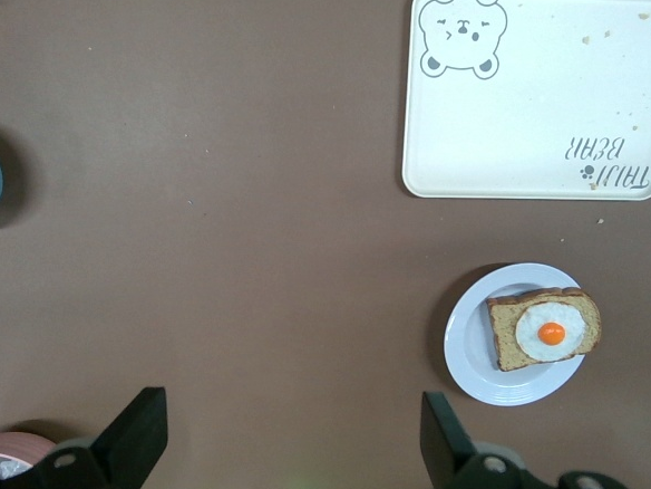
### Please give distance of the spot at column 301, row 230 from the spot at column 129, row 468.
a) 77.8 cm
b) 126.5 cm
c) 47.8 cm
c) 47.8 cm

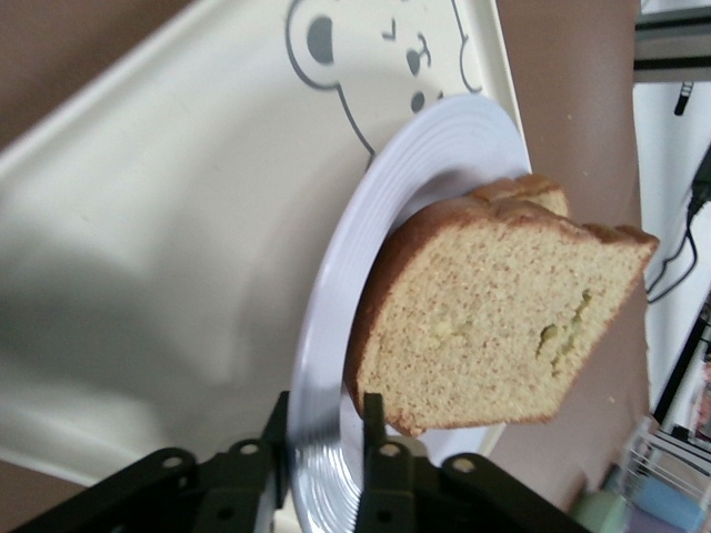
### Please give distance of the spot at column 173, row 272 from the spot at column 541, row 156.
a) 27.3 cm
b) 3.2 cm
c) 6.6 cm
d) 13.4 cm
a) 27.3 cm

